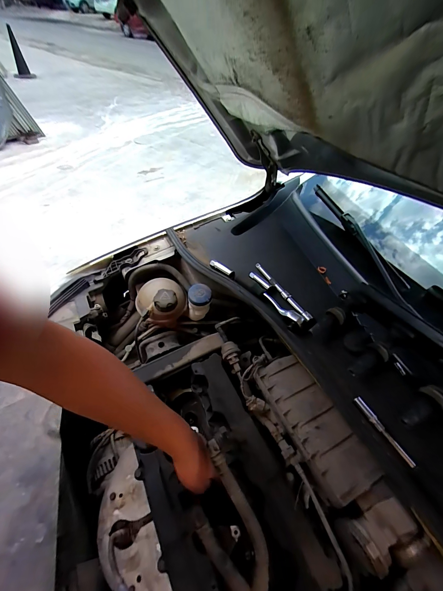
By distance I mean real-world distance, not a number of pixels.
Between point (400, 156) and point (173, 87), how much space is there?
5.193 ft

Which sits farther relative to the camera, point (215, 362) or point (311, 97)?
point (215, 362)

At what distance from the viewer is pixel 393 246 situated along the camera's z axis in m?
1.380

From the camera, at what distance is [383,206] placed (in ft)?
4.160

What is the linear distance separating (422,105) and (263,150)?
45.5cm

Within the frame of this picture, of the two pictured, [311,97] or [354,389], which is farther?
[354,389]

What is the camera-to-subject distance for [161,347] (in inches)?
27.32

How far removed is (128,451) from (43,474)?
0.578ft

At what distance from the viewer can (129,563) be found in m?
0.462

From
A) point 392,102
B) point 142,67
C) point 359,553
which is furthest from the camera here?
point 142,67

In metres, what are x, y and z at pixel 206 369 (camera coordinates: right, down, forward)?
(-0.032, 0.152, 0.542)

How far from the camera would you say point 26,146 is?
1707 millimetres

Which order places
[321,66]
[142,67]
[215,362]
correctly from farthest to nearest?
[142,67] → [215,362] → [321,66]

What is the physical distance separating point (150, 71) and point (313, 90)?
127.5 cm

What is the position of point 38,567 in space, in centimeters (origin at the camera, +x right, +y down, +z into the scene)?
(-24.7, 36.8, 35.6)

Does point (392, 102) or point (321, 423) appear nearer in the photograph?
point (392, 102)

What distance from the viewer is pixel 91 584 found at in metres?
0.480

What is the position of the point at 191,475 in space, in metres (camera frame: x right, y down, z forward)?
(-0.044, 0.266, 0.389)

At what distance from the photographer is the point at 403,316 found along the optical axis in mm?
404

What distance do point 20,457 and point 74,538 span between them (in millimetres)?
192

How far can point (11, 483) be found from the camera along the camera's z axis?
0.412 m

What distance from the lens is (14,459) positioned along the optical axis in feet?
1.427

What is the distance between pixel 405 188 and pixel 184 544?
633 millimetres
